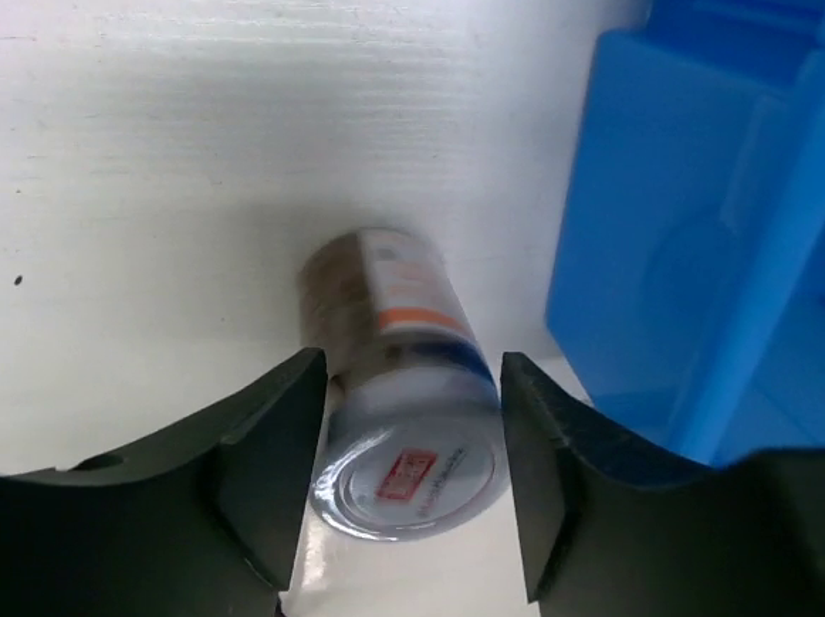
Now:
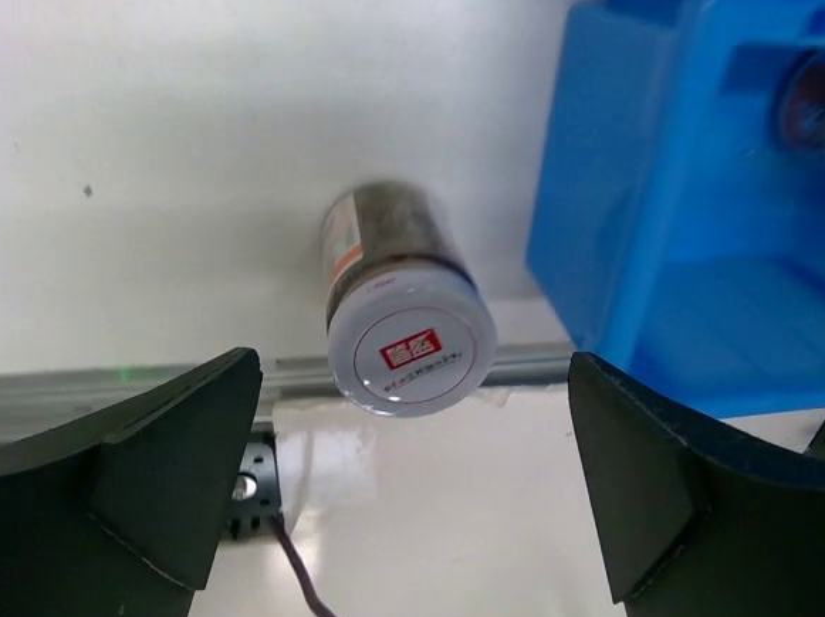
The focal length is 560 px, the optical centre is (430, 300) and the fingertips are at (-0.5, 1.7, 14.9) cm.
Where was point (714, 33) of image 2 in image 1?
out of view
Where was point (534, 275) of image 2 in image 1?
[552, 334]
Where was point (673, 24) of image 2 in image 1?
[786, 86]
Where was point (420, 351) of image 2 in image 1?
[421, 468]
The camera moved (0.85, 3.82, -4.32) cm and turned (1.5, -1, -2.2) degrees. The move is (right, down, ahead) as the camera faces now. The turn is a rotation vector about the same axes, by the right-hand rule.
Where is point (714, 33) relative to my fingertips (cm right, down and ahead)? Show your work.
In image 1: out of view, so can't triangulate
Estimated depth ≈ 13.8 cm
Right of the camera ≈ 7.1 cm
Down from the camera ≈ -6.7 cm
From the fingertips = (right, down, depth) - fingertips = (7.1, -6.7, 13.8) - (-0.5, 1.7, 14.9) = (7.6, -8.4, -1.1) cm
Between the fingers? no
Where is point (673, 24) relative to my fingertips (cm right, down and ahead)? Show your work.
In image 1: (786, 86)
Lens distortion: small
Without the rotation = (786, 86) rotated by (-1.5, 1, 2.2) degrees = (804, 114)
Parallax in x = 804 - 673 = 131 px
Pixels from centre = 804 - 430 = 374 px
Depth = (focal length * move right - pixels from centre * move ahead) / parallax = (560 * 0.85 - 374 * (-4.32)) / 131 = (476 - (-1615.68)) / 131 = 2091.68 / 131 = 16.0 cm
Right of the camera = (x - centre x) * depth / focal length = (673 - 430) * 16.0 / 560 = 6.9 cm
Down from the camera = (y - centre y) * depth / focal length = (24 - 300) * 16.0 / 560 = -7.9 cm
From the fingertips = (right, down, depth) - fingertips = (6.9, -7.9, 16.0) - (-0.5, 1.7, 14.9) = (7.4, -9.6, 1.1) cm
Between the fingers? no
